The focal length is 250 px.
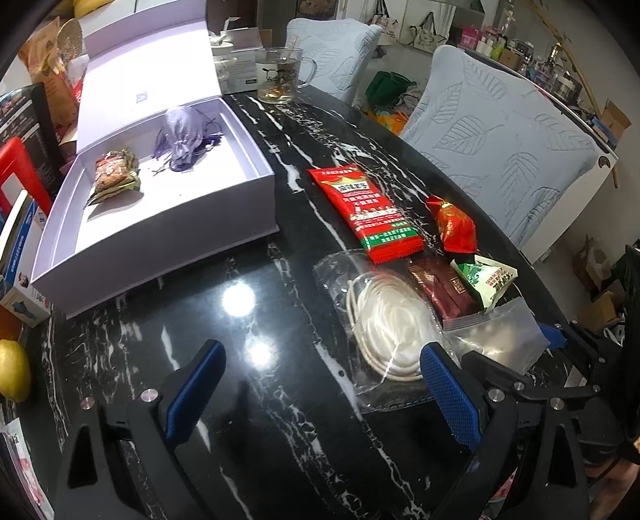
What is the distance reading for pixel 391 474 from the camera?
0.11 meters

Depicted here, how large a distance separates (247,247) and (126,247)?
96mm

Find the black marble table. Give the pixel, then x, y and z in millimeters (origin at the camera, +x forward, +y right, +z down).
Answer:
(249, 321), at (160, -48, 41)

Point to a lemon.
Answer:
(11,375)

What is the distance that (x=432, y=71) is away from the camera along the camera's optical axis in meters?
0.43

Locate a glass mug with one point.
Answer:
(281, 76)

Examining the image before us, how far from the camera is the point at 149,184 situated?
230mm

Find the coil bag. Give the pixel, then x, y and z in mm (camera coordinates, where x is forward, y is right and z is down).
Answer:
(386, 318), at (148, 41, 36)

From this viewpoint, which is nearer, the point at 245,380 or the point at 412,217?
the point at 245,380

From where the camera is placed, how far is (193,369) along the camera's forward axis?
3.25 inches

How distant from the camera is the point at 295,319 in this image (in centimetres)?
16.5

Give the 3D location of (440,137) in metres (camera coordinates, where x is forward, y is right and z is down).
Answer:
(0.483, 0.278, -0.288)

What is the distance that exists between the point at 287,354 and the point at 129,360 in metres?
0.12

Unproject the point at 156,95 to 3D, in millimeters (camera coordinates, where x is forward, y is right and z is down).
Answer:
(228, -221, -227)

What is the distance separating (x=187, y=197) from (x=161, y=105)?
0.16 m

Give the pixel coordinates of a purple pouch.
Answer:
(184, 139)

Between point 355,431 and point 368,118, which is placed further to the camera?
point 368,118

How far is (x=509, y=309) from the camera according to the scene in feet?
0.55

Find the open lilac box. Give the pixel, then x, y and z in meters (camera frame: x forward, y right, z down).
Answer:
[159,188], at (0.227, -0.176, -0.081)

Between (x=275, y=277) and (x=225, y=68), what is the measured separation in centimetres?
41.0

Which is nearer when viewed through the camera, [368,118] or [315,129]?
[315,129]

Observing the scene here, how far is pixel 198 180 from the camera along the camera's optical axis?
238 millimetres

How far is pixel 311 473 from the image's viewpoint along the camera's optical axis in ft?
0.35
